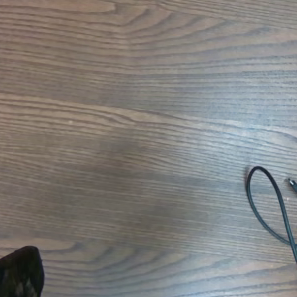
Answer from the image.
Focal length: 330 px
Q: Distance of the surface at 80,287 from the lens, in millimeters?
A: 398 millimeters
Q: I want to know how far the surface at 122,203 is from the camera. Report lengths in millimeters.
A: 394 millimeters
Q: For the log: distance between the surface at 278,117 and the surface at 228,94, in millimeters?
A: 67 millimeters
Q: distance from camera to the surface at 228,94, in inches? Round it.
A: 15 inches
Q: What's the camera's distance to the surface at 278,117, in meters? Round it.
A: 0.37 meters
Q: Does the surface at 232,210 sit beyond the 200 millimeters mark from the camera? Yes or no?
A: yes
